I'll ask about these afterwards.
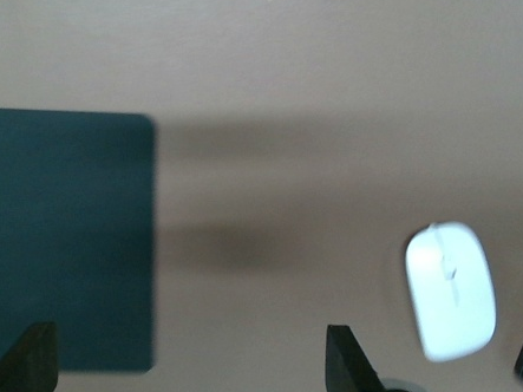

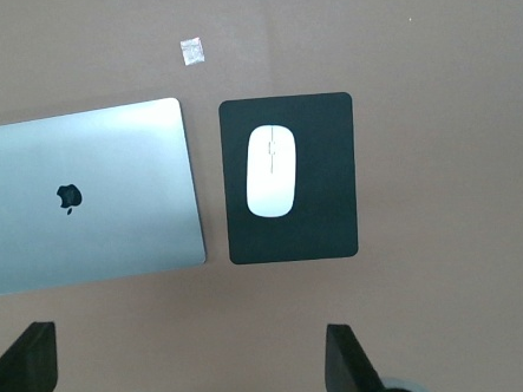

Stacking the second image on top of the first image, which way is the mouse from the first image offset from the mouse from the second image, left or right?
Right.
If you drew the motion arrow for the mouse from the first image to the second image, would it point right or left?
Left.
